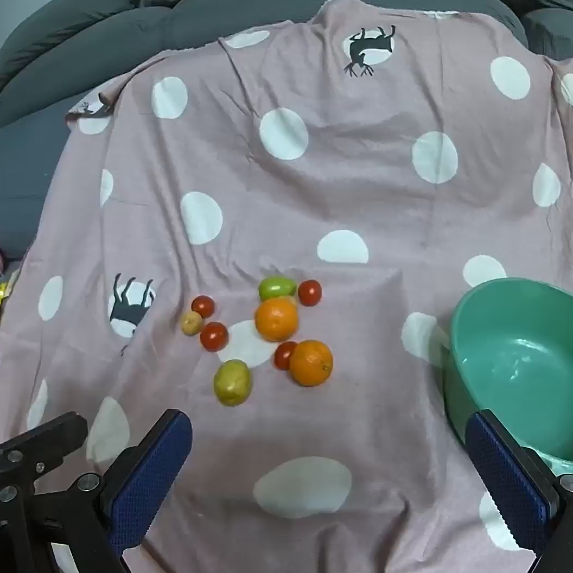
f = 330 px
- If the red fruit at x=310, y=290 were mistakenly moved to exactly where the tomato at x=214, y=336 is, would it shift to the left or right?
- left
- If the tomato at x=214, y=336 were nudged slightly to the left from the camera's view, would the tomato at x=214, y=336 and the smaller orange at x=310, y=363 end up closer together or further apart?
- further apart
